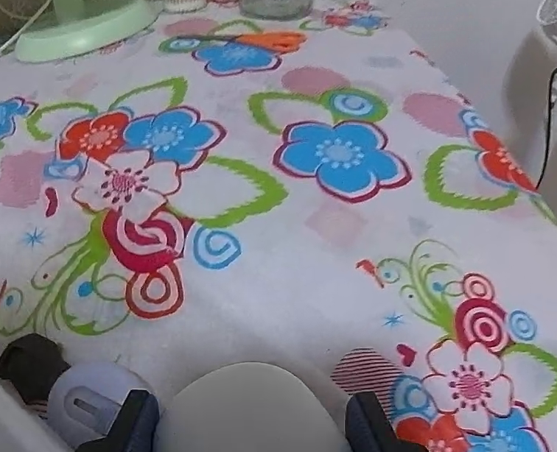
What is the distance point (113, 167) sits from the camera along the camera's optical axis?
26.6cm

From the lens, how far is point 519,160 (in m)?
0.81

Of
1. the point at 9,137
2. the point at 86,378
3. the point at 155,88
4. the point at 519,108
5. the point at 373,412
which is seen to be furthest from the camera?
the point at 519,108

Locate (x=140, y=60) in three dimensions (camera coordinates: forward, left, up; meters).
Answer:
(0.389, 0.125, 0.157)

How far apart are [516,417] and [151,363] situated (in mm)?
151

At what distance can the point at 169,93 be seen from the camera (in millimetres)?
335

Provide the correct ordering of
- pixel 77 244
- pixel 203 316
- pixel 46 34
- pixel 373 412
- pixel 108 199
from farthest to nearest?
pixel 46 34 → pixel 108 199 → pixel 77 244 → pixel 203 316 → pixel 373 412

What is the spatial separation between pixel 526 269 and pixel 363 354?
0.344 feet

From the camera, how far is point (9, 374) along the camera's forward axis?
16.0 cm

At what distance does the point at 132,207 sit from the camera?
0.24 m

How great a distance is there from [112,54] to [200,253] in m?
0.30

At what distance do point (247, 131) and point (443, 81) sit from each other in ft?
0.61

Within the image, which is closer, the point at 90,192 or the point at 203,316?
the point at 203,316

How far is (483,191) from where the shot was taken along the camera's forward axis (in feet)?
0.83

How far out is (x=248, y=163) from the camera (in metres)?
0.27

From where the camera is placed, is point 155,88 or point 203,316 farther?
point 155,88

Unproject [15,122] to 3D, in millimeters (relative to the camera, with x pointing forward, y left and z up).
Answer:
(319, 211, 91)

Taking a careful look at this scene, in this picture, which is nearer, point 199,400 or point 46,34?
point 199,400

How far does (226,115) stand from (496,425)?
0.25m

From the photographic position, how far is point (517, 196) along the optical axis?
252 millimetres

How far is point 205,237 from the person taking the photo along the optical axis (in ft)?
0.72

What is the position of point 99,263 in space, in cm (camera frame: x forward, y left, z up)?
(21.0, 8.8, -1.7)
